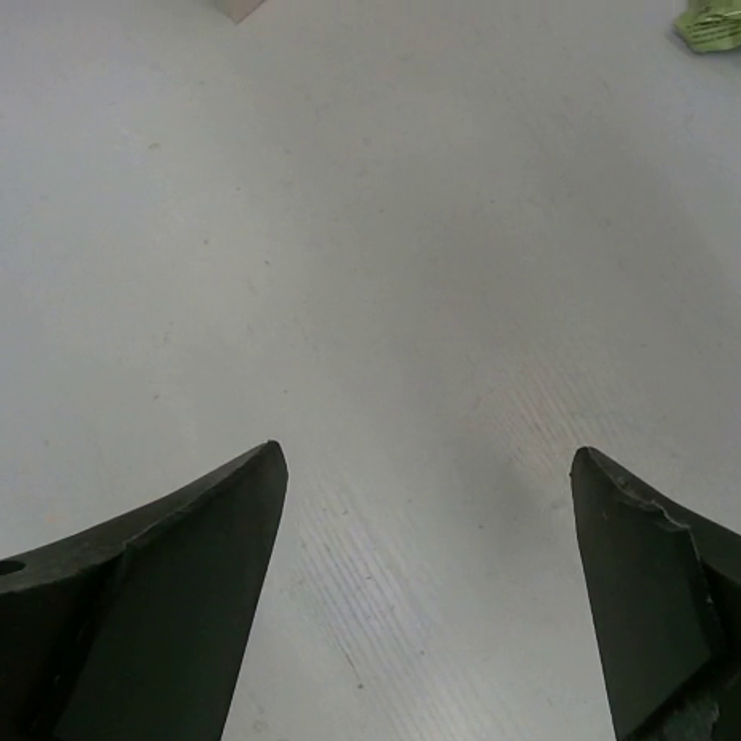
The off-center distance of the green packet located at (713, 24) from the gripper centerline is 13.7 cm to the right.
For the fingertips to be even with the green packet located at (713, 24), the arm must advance 26.4 cm.
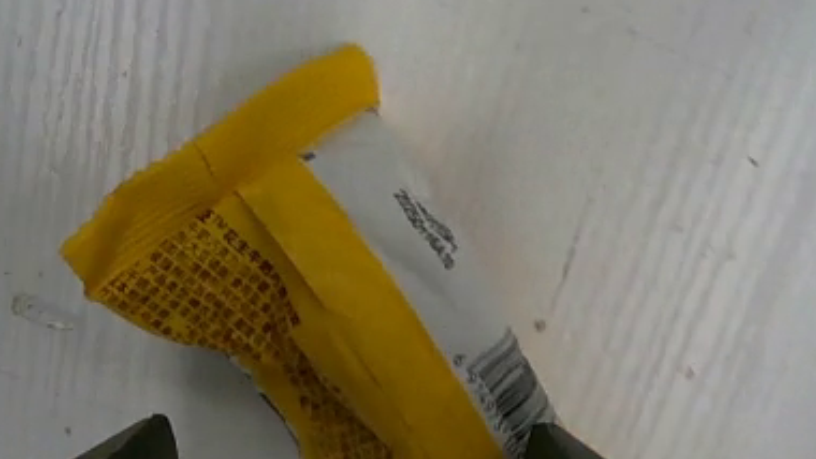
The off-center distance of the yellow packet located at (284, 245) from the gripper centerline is 0.9 cm to the left.
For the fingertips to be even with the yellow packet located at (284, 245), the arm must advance 1.4 cm.
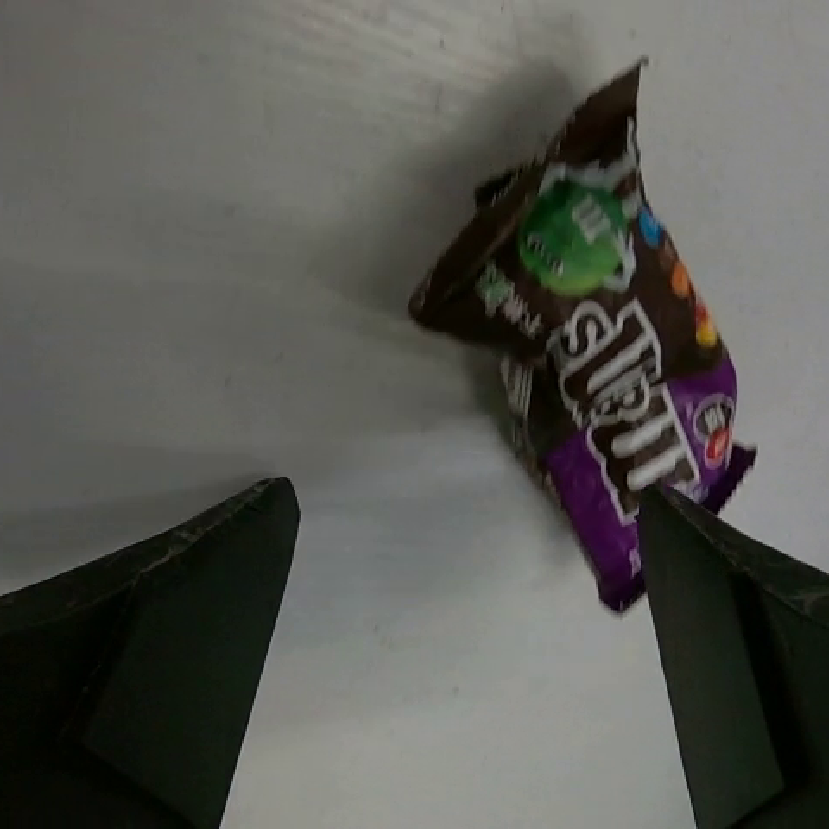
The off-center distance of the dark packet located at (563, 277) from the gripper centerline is 1.9 cm to the right.
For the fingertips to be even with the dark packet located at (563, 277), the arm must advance 1.9 cm.
